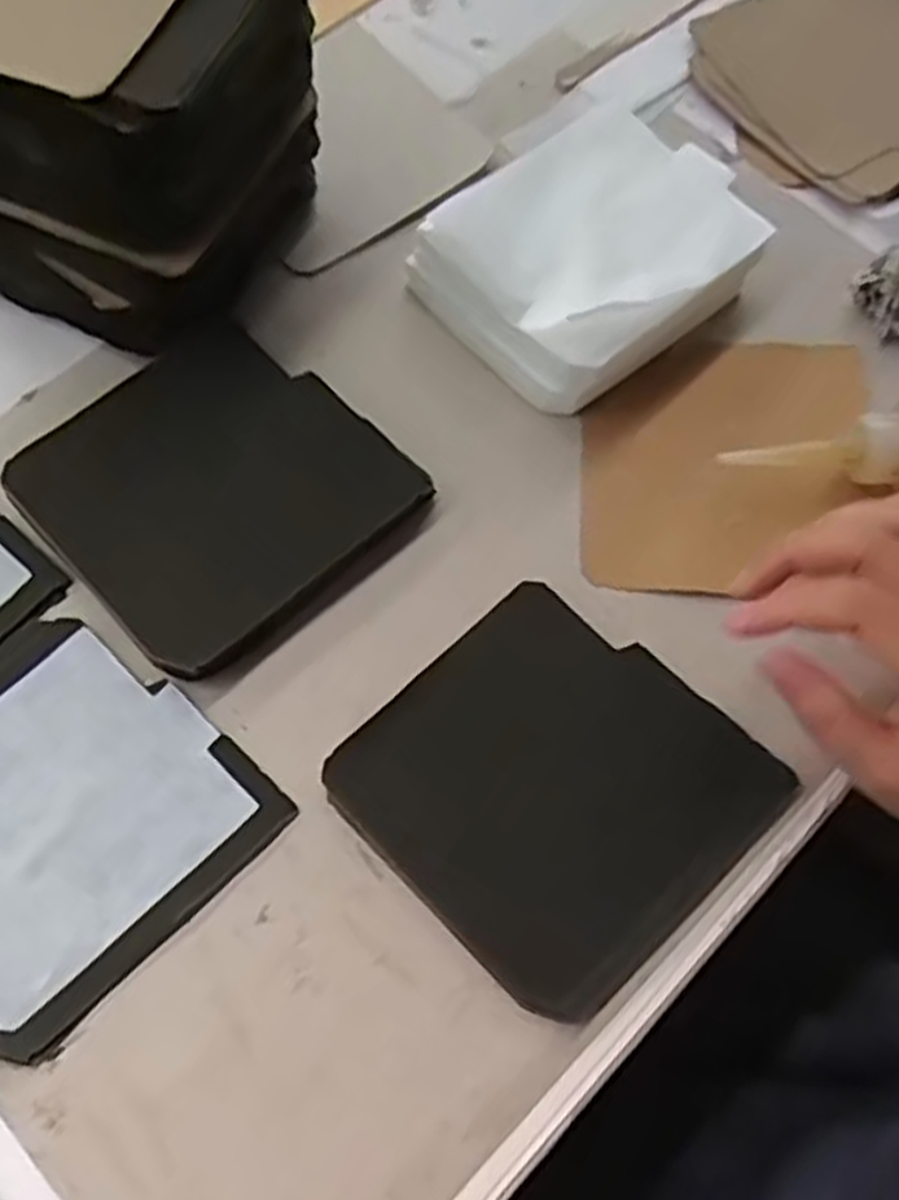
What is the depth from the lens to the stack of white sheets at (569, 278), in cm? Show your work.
Edge pixels: (463, 343), (715, 158)
True size across the line of sight ≈ 14.3 cm
Size in pixels = √((715 - 463)² + (343 - 158)²) = 313 px
Focal length ≈ 960 px
Depth = focal length × true size / size in pixels = 960 × 14.3 / 313 = 43.9 cm
